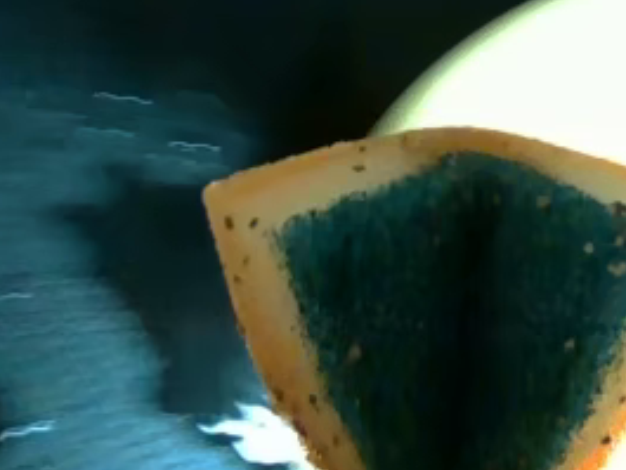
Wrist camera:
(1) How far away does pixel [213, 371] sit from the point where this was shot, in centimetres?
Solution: around 18.9 cm
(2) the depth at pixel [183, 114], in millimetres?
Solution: around 176 mm
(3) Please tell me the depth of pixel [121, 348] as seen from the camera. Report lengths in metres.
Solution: around 0.186 m
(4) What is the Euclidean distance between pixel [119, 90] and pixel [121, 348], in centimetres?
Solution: around 5.8 cm
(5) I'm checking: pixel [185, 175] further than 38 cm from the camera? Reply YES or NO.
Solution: NO
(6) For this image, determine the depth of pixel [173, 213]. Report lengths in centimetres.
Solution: around 18.0 cm
